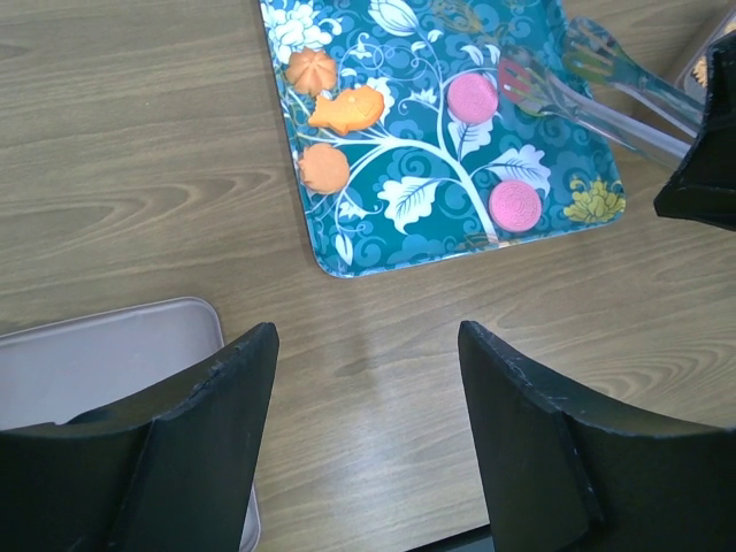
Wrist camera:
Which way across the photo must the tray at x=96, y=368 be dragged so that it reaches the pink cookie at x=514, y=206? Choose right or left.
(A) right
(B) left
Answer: (A)
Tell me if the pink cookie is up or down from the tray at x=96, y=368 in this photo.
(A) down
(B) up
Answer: (B)
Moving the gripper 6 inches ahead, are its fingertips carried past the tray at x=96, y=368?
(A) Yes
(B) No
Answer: (A)
